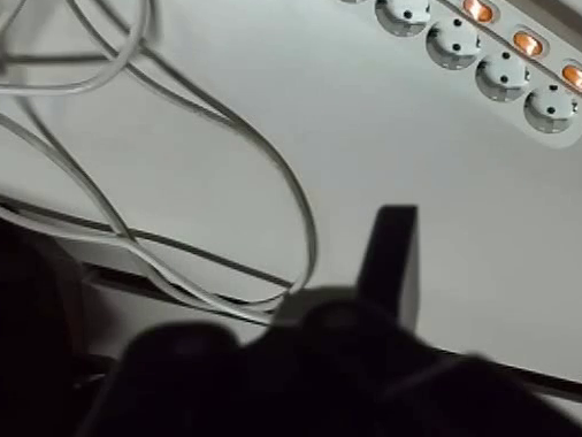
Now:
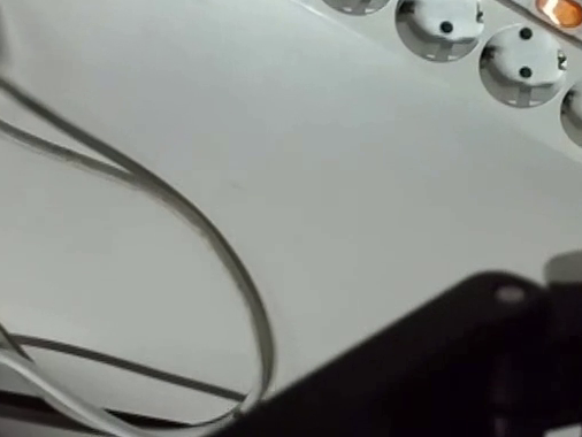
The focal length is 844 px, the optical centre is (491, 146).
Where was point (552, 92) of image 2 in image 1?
[520, 93]
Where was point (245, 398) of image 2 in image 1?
[292, 286]
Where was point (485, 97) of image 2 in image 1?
[478, 93]
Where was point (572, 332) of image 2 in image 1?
on the gripper
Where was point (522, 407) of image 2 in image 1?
on the gripper
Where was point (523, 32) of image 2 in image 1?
[504, 55]
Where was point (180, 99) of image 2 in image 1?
[274, 76]
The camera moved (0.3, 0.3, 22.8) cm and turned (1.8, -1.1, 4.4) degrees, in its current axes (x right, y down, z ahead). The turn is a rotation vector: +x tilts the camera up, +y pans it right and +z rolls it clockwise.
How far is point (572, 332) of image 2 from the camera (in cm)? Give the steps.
Same point in image 1: it moves with the camera, so can't triangulate
Depth by eye: about 12.3 cm
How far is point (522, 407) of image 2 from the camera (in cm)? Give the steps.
Same point in image 1: it moves with the camera, so can't triangulate
Depth by eye: about 12.3 cm
